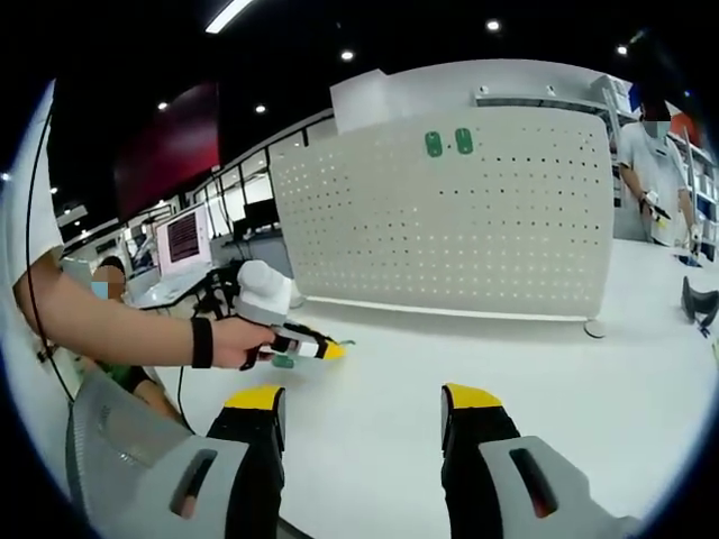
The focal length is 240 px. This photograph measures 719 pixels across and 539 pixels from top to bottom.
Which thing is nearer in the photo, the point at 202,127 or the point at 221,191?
the point at 202,127

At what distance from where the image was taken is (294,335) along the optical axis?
1.006 feet

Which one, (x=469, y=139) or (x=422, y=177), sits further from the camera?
(x=422, y=177)

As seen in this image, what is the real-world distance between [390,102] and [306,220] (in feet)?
8.641

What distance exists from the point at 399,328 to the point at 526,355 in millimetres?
234

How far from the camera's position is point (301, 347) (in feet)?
0.980

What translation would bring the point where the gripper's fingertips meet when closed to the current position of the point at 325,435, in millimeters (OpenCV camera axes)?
(-56, 130, 107)

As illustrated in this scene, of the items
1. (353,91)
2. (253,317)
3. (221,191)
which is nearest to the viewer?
(253,317)

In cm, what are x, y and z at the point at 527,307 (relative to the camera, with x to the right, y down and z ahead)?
(29.9, 5.3, 35.6)

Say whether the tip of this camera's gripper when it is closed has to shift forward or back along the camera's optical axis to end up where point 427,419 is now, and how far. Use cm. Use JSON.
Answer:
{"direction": "forward", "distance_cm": 10.8}

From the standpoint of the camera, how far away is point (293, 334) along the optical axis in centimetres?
30.8

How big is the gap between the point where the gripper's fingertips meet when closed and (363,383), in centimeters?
20.8

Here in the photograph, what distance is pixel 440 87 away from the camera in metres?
1.975

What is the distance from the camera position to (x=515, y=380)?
0.250m

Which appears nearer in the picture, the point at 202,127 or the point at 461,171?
the point at 461,171

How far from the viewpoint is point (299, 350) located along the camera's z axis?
0.298 meters

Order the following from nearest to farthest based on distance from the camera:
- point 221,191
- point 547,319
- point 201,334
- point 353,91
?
1. point 201,334
2. point 547,319
3. point 353,91
4. point 221,191

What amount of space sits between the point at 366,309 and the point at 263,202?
2.763m

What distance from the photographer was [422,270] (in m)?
0.434

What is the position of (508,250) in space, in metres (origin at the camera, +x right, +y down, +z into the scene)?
(0.242, -0.045, 0.342)

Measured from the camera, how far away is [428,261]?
1.385ft

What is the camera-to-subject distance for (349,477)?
0.177 m

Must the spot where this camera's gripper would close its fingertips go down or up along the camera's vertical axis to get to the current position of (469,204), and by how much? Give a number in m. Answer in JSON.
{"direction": "up", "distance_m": 0.175}

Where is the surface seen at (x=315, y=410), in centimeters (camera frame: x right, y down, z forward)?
(-6.3, 17.4, 27.4)

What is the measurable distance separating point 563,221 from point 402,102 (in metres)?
2.819

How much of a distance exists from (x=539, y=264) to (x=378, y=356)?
0.315m

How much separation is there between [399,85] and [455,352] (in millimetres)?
3079
